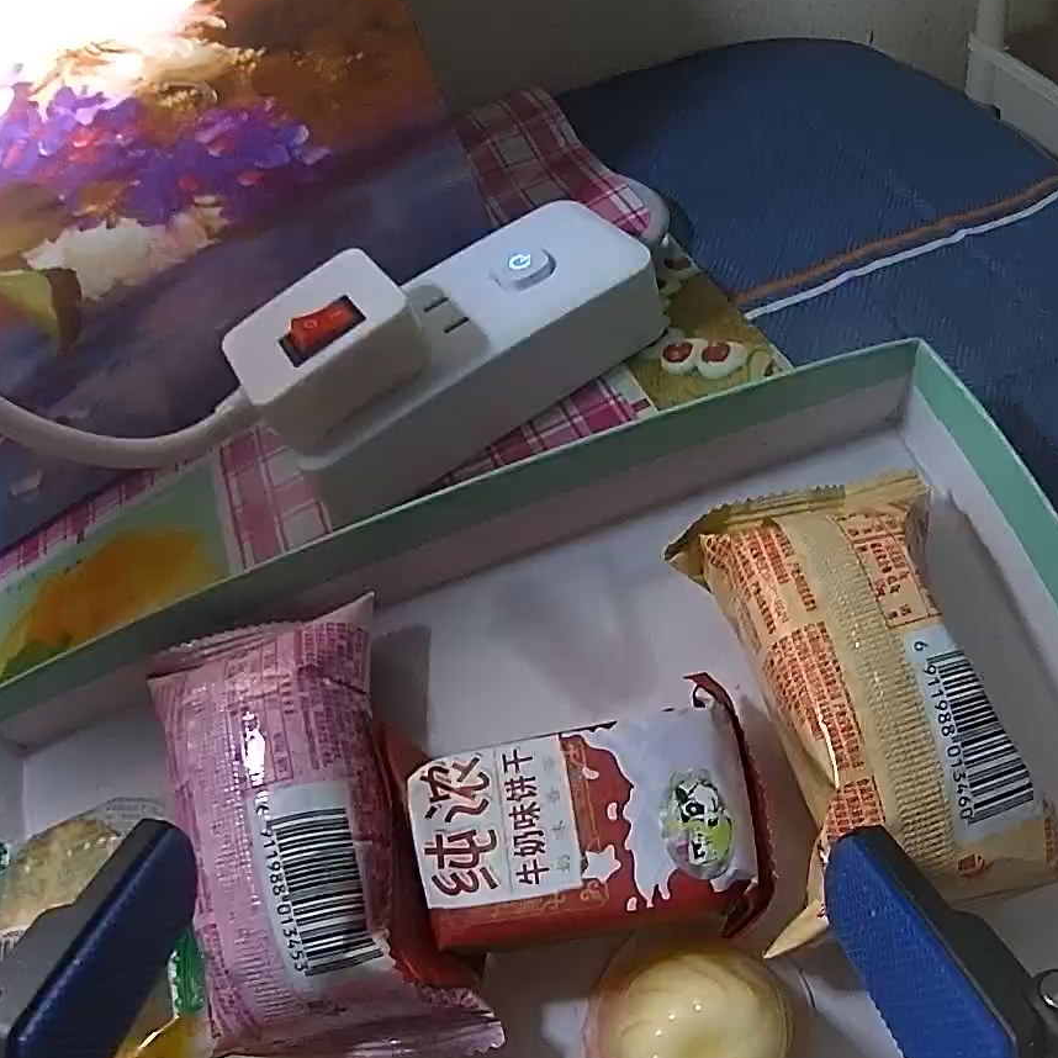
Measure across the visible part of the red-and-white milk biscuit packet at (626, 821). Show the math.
Physical size ≈ 6.8 cm
Edges: (414, 860), (765, 797)
Size in pixels = √((765 - 414)² + (860 - 797)²) = 357 px
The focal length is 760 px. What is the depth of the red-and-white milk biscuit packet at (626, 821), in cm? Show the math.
Distance = focal length · physical size / size in pixels = 760 · 6.8 / 357 = 14.5 cm
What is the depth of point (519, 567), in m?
0.19
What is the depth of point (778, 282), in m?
0.22
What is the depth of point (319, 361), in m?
0.17
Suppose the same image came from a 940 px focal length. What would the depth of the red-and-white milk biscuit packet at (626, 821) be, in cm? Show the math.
Distance = focal length · physical size / size in pixels = 940 · 6.8 / 357 = 17.9 cm
